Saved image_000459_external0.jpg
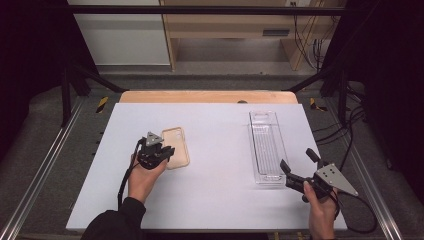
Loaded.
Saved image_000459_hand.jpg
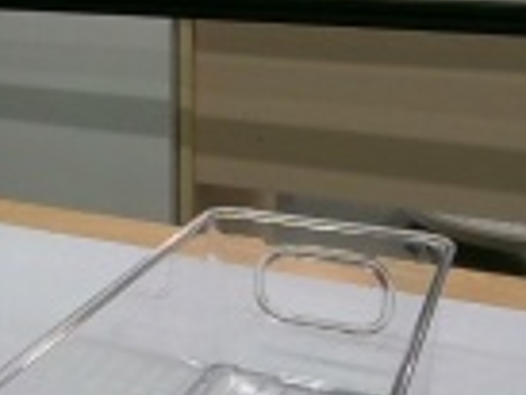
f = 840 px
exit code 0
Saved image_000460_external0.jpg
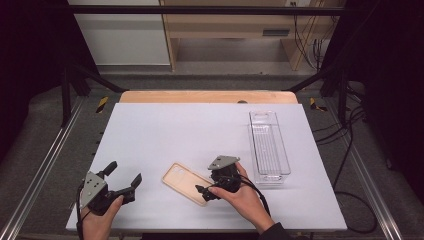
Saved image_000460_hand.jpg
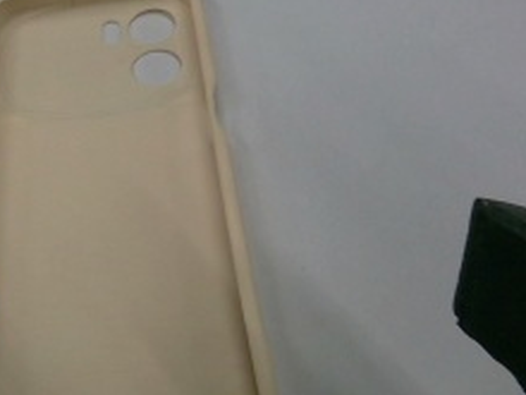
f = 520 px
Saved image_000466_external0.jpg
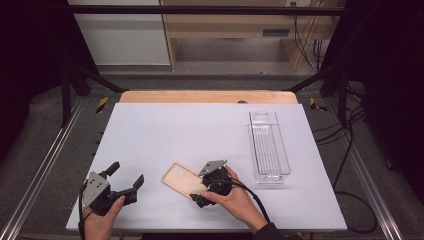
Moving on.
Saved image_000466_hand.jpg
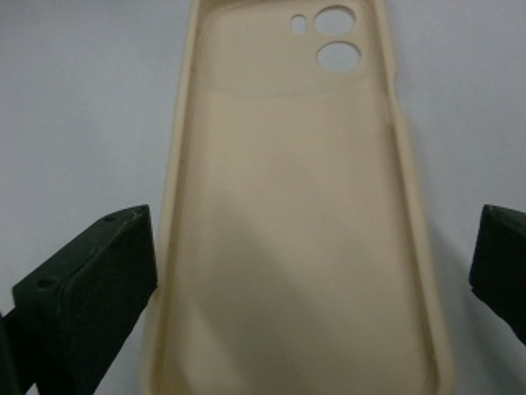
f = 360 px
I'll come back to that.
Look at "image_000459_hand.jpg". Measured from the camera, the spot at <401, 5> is 1.123 metres away.
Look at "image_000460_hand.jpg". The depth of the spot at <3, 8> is 0.186 metres.
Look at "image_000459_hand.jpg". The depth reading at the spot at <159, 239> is 0.559 metres.
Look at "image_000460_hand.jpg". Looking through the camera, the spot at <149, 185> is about 0.157 metres away.
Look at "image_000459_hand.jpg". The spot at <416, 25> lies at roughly 1.120 metres from the camera.
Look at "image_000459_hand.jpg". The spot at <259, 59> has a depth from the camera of 1.541 metres.
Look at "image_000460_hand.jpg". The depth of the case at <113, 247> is 0.146 metres.
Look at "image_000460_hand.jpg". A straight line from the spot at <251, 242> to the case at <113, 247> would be 0.040 metres long.
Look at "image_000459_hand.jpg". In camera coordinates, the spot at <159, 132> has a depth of 1.624 metres.
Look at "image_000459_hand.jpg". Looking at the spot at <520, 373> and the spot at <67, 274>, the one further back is the spot at <67, 274>.
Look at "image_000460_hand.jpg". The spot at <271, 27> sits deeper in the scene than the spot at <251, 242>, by 0.044 metres.
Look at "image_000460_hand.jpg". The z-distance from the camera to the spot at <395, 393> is 0.135 metres.
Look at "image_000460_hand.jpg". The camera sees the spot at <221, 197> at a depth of 0.157 metres.
